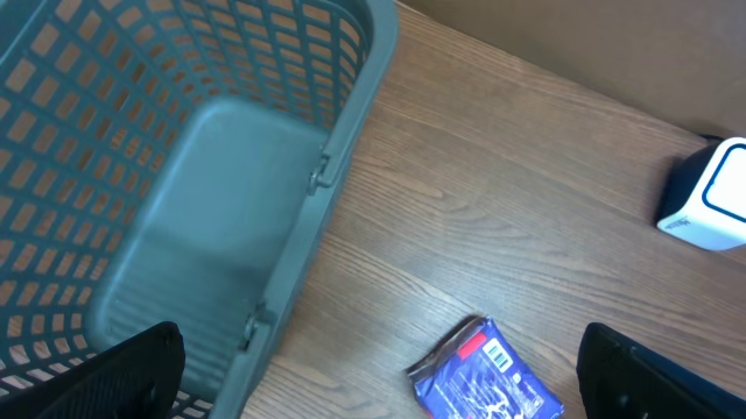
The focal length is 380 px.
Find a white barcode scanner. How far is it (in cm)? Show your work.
Location: (703, 205)
Endpoints: (701, 150), (701, 247)
Size in the image = 247 − 150 = 97 px
Real size ≈ 12.9 cm
Distance from the camera = focal length × real size ÷ size in the image = 380 × 12.9 ÷ 97 = 50.5 cm
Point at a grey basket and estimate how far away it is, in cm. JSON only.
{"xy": [184, 105], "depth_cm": 50.1}
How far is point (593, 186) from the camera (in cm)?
53.8
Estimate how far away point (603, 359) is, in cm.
7.7
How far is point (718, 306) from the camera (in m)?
0.50
